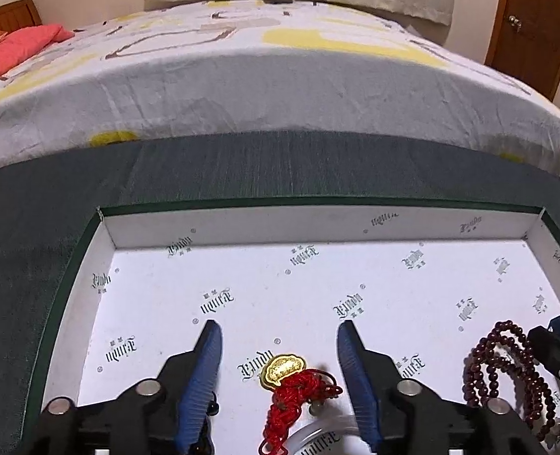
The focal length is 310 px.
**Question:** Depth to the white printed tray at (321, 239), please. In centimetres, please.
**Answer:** 19.1 centimetres, roughly.

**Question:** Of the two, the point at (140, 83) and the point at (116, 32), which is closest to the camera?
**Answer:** The point at (140, 83), by the look of it.

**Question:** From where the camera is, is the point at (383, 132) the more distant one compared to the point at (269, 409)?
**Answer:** Yes

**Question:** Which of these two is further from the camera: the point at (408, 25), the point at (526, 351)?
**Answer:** The point at (408, 25) is further.

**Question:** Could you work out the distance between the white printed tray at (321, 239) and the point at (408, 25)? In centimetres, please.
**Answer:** I get 182.0 centimetres.

